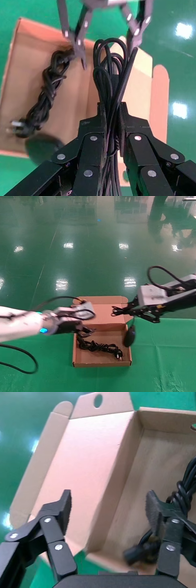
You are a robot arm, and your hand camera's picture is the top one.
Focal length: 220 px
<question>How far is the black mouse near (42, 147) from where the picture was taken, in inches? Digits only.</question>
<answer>15.9</answer>
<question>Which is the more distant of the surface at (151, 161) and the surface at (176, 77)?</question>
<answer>surface at (176, 77)</answer>
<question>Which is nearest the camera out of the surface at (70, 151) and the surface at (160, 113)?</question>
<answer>surface at (70, 151)</answer>
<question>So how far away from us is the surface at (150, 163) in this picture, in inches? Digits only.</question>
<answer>3.6</answer>
